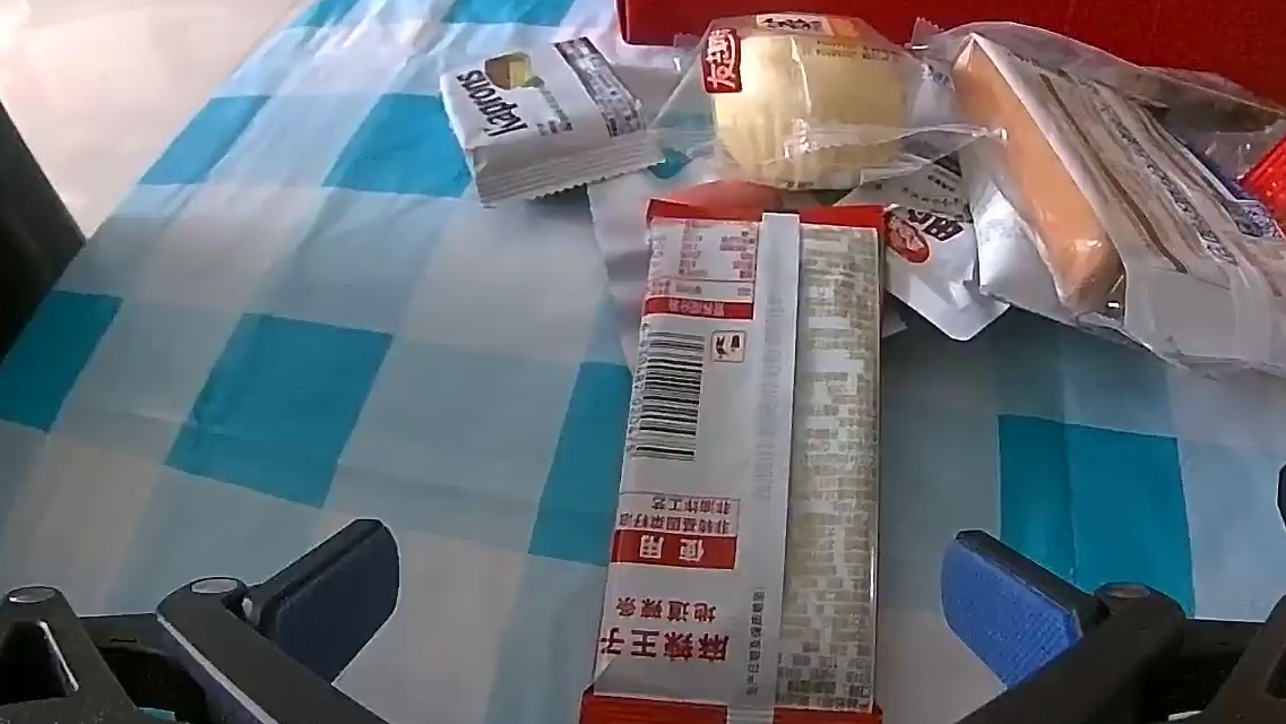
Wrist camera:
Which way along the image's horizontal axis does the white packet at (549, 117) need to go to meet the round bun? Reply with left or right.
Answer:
right
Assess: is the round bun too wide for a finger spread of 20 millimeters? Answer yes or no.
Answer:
yes
